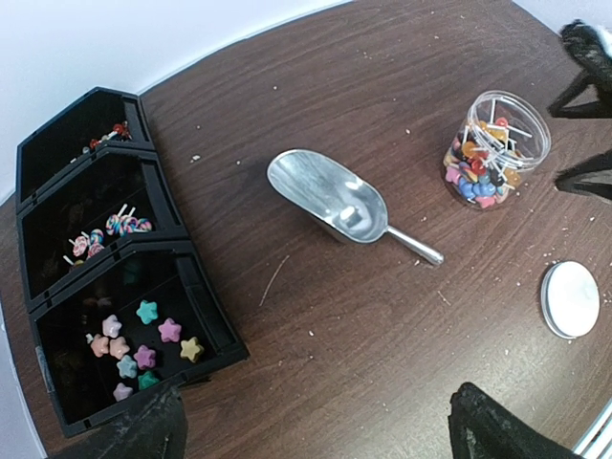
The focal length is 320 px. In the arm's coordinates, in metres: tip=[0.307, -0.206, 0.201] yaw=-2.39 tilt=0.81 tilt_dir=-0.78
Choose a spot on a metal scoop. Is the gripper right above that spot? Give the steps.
Metal scoop: pixel (330, 201)
Going straight down, the gripper lands at: (327, 379)
Error right in the picture ≈ 0.005 m
Error up in the picture ≈ 0.156 m
Picture right, in the arm's axes = (cos(yaw), sin(yaw)) = (cos(-2.39), sin(-2.39)) = (-0.731, -0.683)
Picture up, in the arm's axes = (-sin(yaw), cos(yaw)) = (0.683, -0.731)
Move = error right × picture right + error up × picture up = 0.005 × (-0.731, -0.683) + 0.156 × (0.683, -0.731) = (0.103, -0.117) m
New position = tip + move = (0.307, -0.206) + (0.103, -0.117) = (0.410, -0.323) m
Distance to move = √(0.103² + (-0.117)²) = 0.156 m
Lined up (within 0.02 m)? 0.156 ≥ 0.02, so no
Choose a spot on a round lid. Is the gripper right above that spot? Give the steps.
Round lid: pixel (571, 298)
Going straight down, the gripper lands at: (327, 379)
Error right in the picture ≈ 0.267 m
Error up in the picture ≈ 0.057 m
Picture right, in the arm's axes = (cos(yaw), sin(yaw)) = (cos(-2.39), sin(-2.39)) = (-0.731, -0.683)
Picture up, in the arm's axes = (-sin(yaw), cos(yaw)) = (0.683, -0.731)
Move = error right × picture right + error up × picture up = 0.267 × (-0.731, -0.683) + 0.057 × (0.683, -0.731) = (-0.156, -0.224) m
New position = tip + move = (0.307, -0.206) + (-0.156, -0.224) = (0.151, -0.430) m
Distance to move = √((-0.156)² + (-0.224)²) = 0.273 m
Lined up (within 0.02 m)? 0.273 ≥ 0.02, so no
